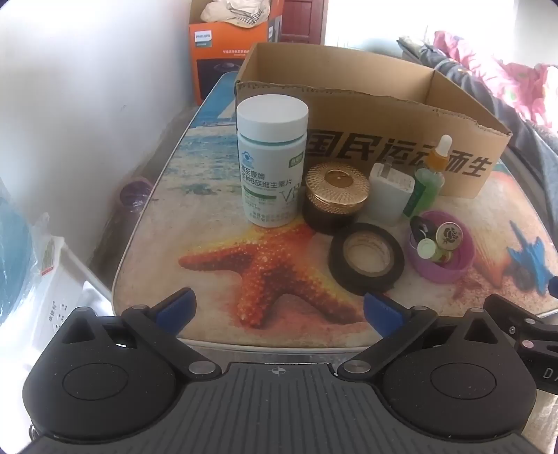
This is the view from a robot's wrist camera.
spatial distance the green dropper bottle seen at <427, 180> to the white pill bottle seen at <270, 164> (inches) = 5.8
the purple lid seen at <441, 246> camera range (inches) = 6.5
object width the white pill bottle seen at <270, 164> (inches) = 1.9
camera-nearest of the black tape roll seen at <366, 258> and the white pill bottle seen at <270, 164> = white pill bottle
